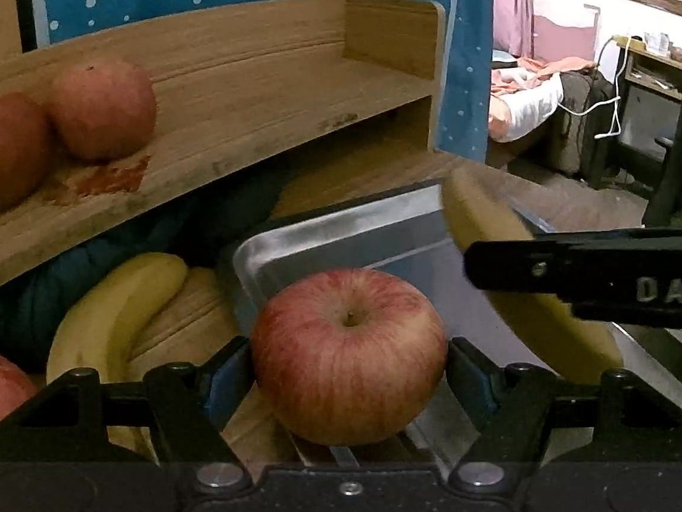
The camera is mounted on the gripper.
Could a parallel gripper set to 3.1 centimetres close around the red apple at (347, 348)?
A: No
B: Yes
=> A: No
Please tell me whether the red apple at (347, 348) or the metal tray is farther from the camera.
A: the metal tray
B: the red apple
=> A: the metal tray
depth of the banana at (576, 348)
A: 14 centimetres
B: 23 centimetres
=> A: 14 centimetres
